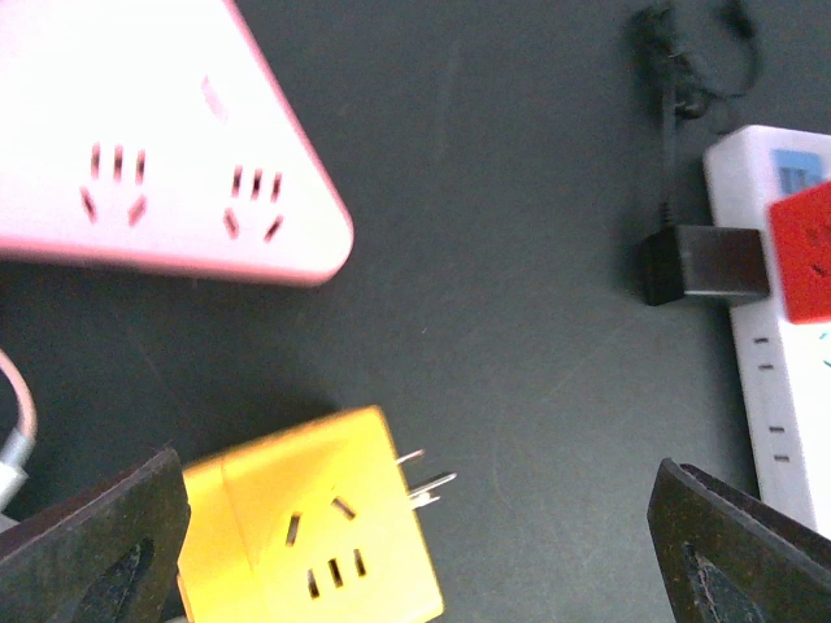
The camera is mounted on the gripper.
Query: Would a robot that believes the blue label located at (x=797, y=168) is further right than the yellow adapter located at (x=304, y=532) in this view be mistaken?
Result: No
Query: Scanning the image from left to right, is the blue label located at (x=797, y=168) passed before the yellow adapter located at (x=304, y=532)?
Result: No
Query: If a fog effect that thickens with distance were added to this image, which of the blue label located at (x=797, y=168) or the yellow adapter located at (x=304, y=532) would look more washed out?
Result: The blue label
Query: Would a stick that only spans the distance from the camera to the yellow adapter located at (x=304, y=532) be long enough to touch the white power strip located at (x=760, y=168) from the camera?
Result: No
